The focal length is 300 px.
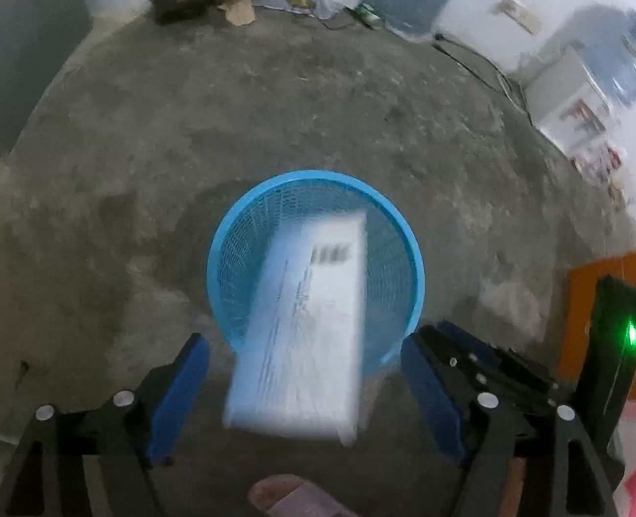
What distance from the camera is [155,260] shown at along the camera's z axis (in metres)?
0.48

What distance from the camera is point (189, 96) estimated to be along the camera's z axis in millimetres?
573

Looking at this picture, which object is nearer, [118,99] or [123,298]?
[123,298]

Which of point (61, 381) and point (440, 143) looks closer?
point (61, 381)

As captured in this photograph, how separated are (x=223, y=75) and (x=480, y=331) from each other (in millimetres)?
847

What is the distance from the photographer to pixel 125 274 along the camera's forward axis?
18.33 inches

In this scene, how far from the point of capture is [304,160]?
23.10 inches

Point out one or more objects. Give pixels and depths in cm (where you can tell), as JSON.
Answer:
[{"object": "bare concrete floor", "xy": [154, 154], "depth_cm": 52.6}, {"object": "blue mesh basket", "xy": [223, 247]}]

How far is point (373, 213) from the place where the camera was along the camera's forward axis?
350 mm

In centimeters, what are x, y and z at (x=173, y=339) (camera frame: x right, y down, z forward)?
(-24.8, 13.9, 46.2)

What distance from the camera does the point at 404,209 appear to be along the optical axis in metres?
0.61

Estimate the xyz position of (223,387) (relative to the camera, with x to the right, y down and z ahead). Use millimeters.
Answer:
(-159, 220, 462)

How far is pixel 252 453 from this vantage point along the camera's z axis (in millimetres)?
444

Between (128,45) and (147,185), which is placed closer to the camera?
(147,185)

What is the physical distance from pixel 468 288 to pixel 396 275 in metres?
0.36

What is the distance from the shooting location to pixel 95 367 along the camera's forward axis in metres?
0.41

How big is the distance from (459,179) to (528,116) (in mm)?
657

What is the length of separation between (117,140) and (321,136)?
455 mm
